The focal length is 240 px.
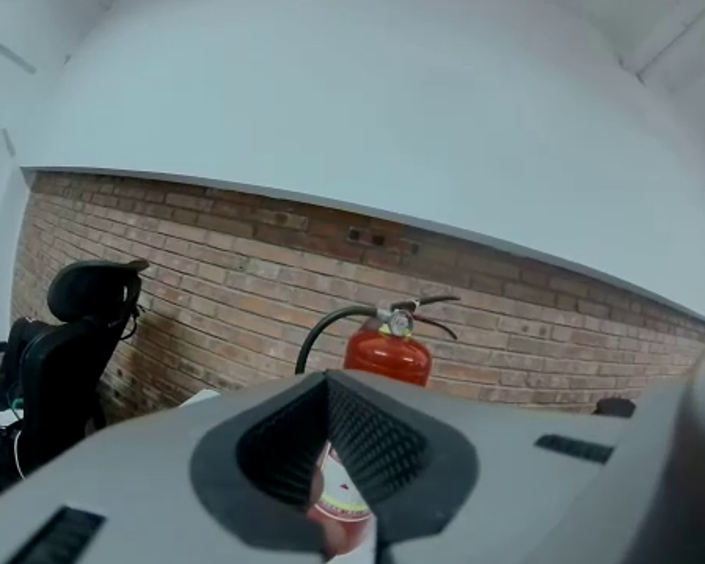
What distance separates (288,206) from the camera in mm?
739

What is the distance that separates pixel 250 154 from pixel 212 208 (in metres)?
0.28

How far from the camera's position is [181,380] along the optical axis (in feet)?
2.35

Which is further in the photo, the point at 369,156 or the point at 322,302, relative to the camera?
the point at 322,302

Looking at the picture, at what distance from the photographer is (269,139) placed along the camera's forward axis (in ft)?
1.92

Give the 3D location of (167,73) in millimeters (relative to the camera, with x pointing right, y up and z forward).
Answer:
(-743, 847, 568)

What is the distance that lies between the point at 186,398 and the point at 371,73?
1.30 meters

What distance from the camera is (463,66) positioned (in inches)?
23.41

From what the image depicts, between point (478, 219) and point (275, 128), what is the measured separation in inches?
24.97

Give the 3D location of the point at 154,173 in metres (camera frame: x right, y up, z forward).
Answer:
(-0.676, 0.362, 0.594)

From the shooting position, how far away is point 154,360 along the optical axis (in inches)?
28.11

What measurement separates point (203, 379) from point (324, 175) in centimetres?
79.1

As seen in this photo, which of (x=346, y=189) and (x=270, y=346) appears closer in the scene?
(x=346, y=189)

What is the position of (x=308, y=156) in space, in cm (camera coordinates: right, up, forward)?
(-11.7, 34.6, 58.8)

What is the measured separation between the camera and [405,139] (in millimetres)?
593

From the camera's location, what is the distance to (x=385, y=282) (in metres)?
0.74

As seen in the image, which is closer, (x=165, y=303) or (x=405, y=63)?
(x=405, y=63)

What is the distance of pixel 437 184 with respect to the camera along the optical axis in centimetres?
59.8

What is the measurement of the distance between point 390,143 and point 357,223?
264 mm

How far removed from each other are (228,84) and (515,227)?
1.03m

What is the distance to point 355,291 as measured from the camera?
0.74 m
